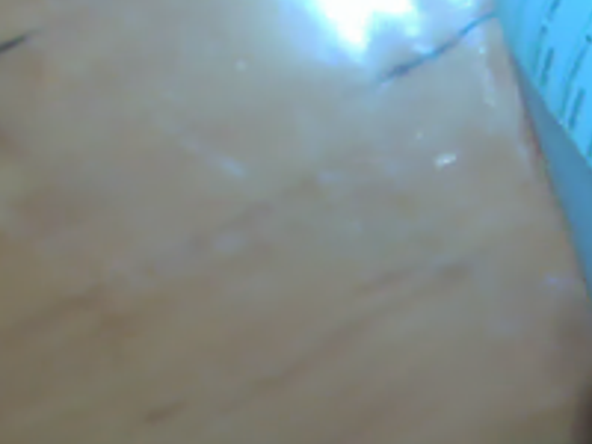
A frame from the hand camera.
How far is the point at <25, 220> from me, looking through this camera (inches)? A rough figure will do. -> 18 inches.
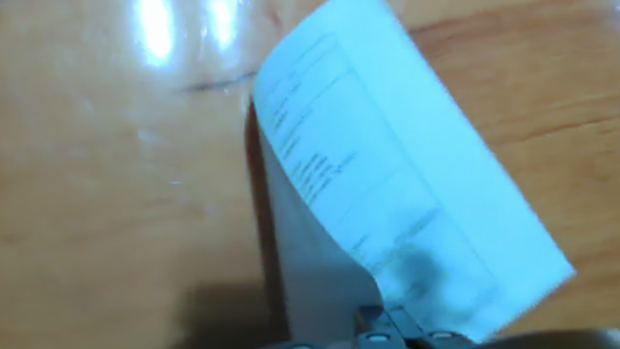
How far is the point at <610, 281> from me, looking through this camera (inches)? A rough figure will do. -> 18 inches.
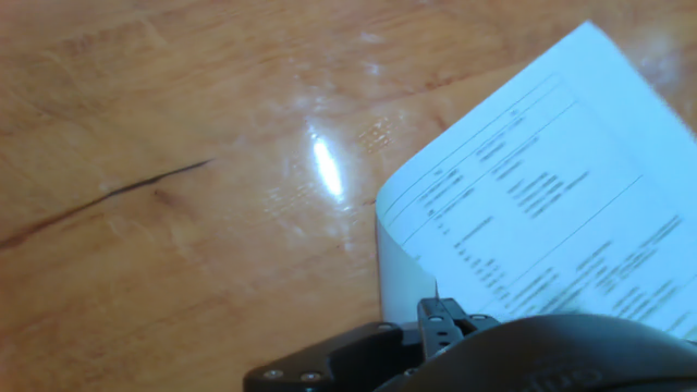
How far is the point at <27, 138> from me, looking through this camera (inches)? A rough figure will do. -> 12 inches.
